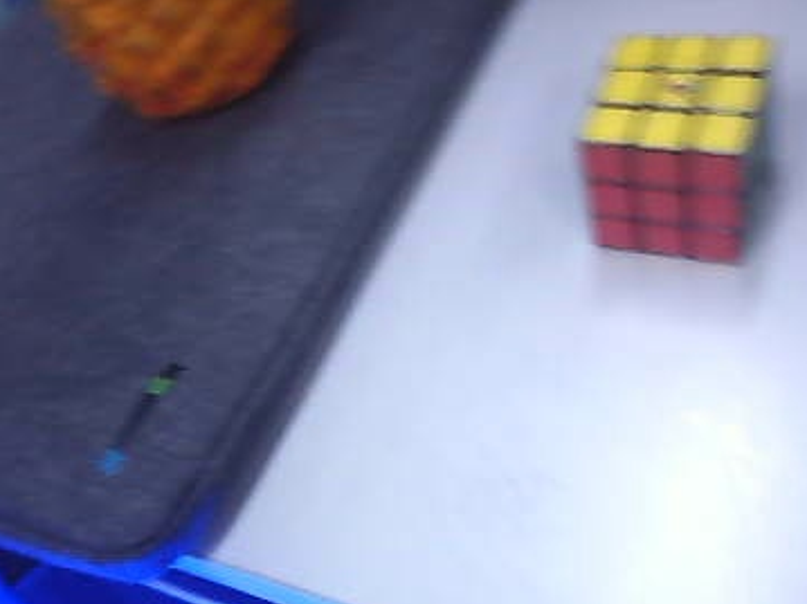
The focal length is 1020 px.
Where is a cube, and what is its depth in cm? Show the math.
Location: (671, 140)
Edge pixels: (668, 254), (679, 37)
Span in the image = √((679 - 668)² + (254 - 37)²) = 217 px
Real span ≈ 7.9 cm
Depth = focal length · real span / span in the image = 1020 · 7.9 / 217 = 37.1 cm
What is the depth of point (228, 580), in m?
0.388
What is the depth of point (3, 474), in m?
0.380
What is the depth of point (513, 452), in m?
0.365
